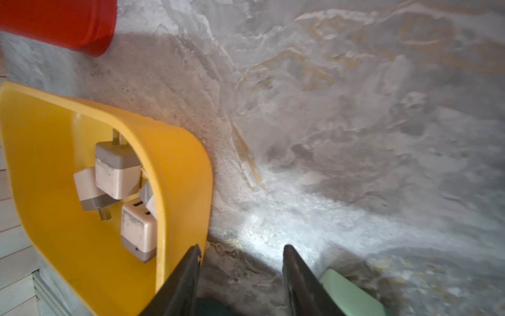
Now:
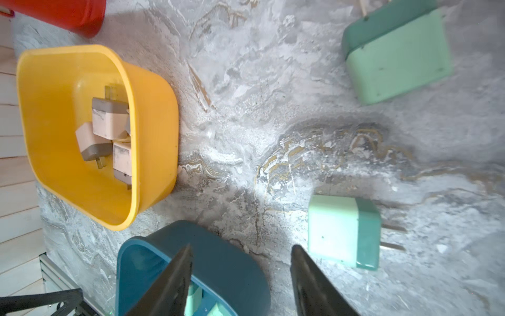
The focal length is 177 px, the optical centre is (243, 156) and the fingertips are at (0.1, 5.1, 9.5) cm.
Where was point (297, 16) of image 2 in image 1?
[431, 97]
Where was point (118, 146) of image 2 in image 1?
[128, 213]
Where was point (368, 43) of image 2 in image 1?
out of view
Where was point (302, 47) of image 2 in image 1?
[432, 145]
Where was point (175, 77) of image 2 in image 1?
[210, 133]
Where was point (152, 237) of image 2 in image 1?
out of view
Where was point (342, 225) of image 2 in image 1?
out of view
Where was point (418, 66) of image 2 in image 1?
out of view
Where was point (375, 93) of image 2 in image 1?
out of view
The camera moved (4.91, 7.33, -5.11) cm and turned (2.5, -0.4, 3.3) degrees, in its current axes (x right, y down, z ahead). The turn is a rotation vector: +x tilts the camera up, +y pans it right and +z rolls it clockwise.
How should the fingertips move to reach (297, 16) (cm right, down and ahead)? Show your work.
Same point in image 1: (431, 97)
Lens distortion: small
Corrected for the turn = (431, 97) rotated by (-2.5, 0.4, -3.3) degrees = (427, 94)
Disparity in x = 427 - 297 = 130 px
Pixels from centre = 427 - 243 = 184 px
Depth = (focal length * move right - pixels from centre * move ahead) / disparity = (177 * 4.91 - 184 * (-5.11)) / 130 = (869.07 - (-940.24)) / 130 = 1809.31 / 130 = 13.9 cm
Right of the camera ~ 4.2 cm
Down from the camera ~ -10.2 cm
From the fingertips = (right, down, depth) - fingertips = (4.2, -10.2, 13.9) - (0.1, 5.1, 9.5) = (4.1, -15.3, 4.4) cm
Between the fingers? no
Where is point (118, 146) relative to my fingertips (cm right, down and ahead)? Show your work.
Same point in image 1: (128, 213)
Lens distortion: small
Corrected for the turn = (128, 213) rotated by (-2.5, 0.4, -3.3) degrees = (132, 228)
Disparity in y = 228 - 146 = 82 px
Pixels from centre = 228 - 156 = 72 px
Depth = (focal length * move down - pixels from centre * move ahead) / disparity = (177 * 7.33 - 72 * (-5.11)) / 82 = (1297.41 - (-367.92)) / 82 = 1665.33 / 82 = 20.3 cm
Right of the camera ~ -14.3 cm
Down from the camera ~ -1.0 cm
From the fingertips = (right, down, depth) - fingertips = (-14.3, -1.0, 20.3) - (0.1, 5.1, 9.5) = (-14.4, -6.1, 10.8) cm
Between the fingers? no
